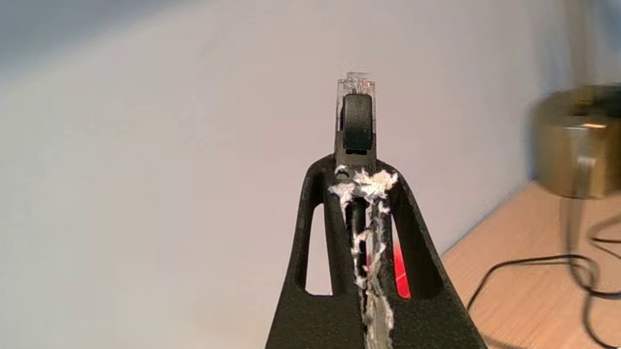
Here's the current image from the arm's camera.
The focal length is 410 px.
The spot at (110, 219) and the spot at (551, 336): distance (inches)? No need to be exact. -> ~16 inches
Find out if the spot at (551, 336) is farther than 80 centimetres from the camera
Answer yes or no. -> no
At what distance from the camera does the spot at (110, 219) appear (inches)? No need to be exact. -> I'd say 13 inches.
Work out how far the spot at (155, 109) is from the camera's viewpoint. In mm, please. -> 330 millimetres from the camera.
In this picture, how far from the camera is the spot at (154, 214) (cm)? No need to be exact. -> Somewhere near 34 centimetres.
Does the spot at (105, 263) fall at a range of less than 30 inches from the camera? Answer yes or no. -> yes
